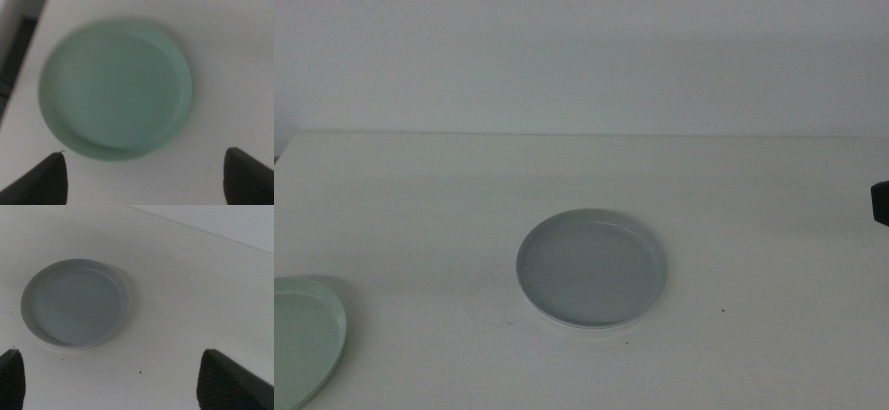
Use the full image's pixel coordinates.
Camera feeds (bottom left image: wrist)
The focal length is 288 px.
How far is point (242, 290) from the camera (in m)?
0.509
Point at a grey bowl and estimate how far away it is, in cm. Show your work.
Pixel: (75, 301)
Endpoints: (21, 303), (128, 303)
Span in pixels = 128 − 21 = 107 px
Physical span ≈ 18.5 cm
Depth = focal length × physical span / span in pixels = 288 × 18.5 / 107 = 49.8 cm
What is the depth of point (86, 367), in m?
0.447
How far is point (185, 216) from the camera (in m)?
0.592
